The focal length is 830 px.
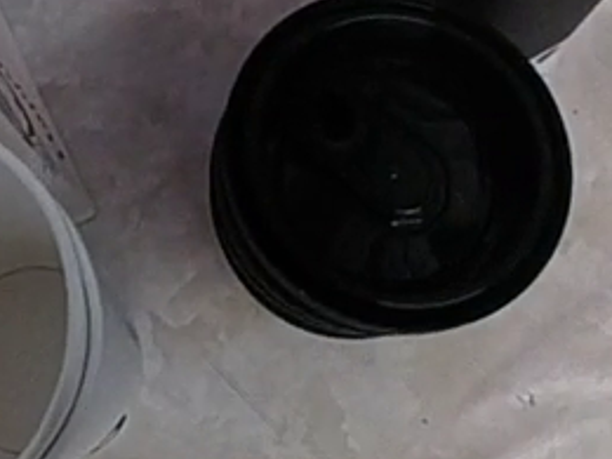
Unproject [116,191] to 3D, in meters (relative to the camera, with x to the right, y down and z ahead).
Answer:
(-0.067, -0.013, 0.290)

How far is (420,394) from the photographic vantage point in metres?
0.273

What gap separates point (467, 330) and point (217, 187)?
0.373 feet

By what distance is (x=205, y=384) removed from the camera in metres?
0.274

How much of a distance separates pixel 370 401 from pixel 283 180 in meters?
0.097

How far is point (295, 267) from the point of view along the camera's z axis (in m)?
0.192

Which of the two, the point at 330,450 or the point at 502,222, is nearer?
the point at 502,222

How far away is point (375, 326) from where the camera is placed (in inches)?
7.57

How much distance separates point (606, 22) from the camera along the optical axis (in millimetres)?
302

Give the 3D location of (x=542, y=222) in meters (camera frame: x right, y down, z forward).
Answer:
(0.060, -0.001, 0.205)

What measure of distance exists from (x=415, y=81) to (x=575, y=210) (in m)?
0.094

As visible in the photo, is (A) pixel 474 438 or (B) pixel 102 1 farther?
(B) pixel 102 1

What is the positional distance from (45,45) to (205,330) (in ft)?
0.414

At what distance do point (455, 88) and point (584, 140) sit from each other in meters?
0.090

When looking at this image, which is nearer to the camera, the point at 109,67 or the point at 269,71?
the point at 269,71

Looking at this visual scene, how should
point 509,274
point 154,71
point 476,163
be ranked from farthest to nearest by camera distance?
point 154,71
point 476,163
point 509,274

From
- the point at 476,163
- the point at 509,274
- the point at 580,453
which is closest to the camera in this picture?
the point at 509,274

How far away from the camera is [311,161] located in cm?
21.5

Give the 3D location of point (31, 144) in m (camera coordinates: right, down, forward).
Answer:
(-0.080, -0.025, 0.232)

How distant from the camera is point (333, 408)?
0.272 meters

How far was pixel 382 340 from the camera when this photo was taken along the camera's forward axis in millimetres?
277

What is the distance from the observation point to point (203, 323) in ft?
0.915

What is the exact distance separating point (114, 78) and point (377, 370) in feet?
0.466
